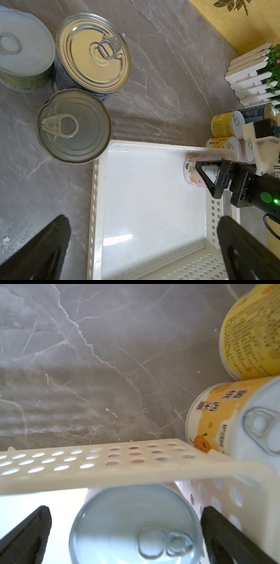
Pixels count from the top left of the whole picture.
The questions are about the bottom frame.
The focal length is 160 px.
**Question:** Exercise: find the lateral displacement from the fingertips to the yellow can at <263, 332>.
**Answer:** For the yellow can at <263, 332>: 84 mm to the right.

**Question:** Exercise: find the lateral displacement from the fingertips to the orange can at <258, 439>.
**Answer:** For the orange can at <258, 439>: 73 mm to the right.

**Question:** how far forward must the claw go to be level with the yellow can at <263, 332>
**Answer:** 47 mm ahead.

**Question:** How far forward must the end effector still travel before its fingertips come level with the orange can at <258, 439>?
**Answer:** About 12 mm, forward only.

